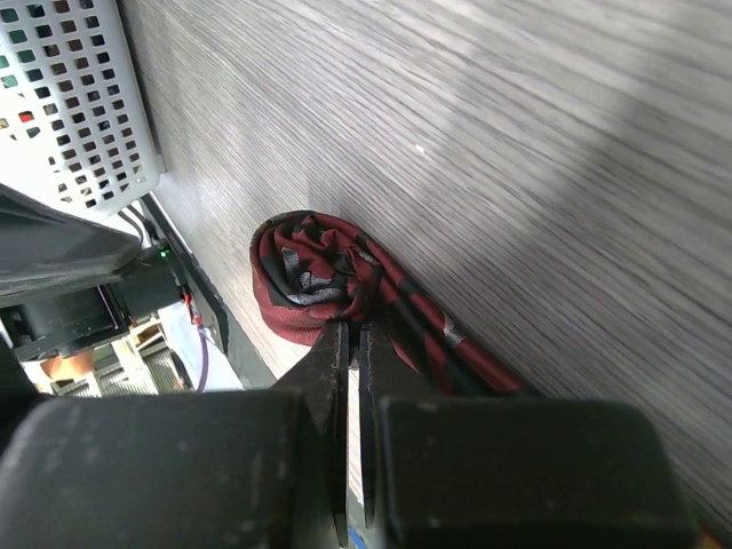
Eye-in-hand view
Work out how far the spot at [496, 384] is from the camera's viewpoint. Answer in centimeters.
12 centimeters
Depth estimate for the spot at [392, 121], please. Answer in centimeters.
12 centimeters
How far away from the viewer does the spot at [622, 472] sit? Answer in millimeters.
31 millimeters
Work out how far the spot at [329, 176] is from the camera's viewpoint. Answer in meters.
0.16 meters
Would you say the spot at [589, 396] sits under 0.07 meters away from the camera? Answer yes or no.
no
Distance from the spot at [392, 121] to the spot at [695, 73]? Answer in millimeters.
71 millimeters
